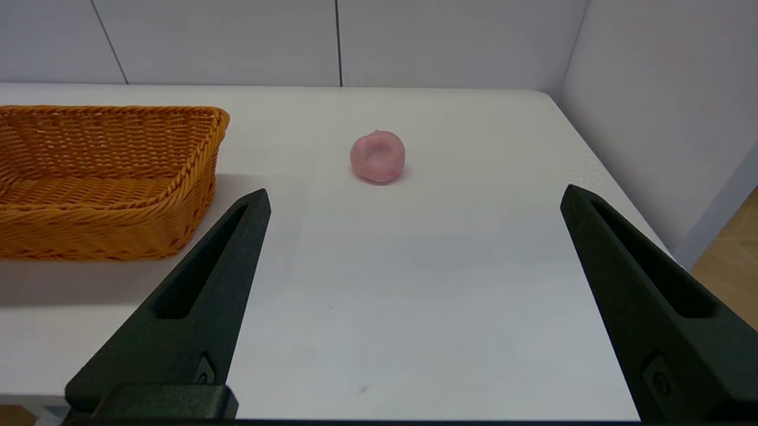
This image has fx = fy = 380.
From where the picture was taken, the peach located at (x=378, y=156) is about forty-five centimetres away.
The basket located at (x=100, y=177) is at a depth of forty-six centimetres.
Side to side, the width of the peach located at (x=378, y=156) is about seven centimetres.
